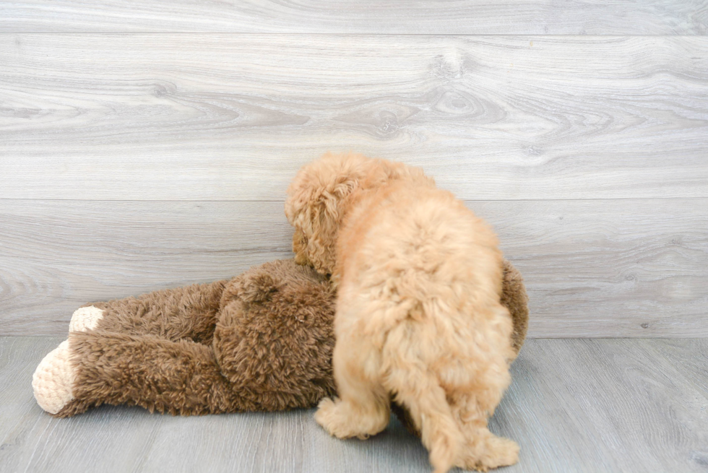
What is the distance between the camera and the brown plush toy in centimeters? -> 72.7 cm
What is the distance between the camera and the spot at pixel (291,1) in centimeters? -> 75.4 cm
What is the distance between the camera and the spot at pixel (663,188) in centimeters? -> 81.1 cm
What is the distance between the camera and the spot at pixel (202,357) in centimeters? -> 70.2 cm
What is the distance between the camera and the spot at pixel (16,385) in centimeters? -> 74.5 cm
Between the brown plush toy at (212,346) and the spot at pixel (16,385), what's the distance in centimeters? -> 22.3 cm
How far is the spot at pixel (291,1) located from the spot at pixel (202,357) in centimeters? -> 39.8 cm
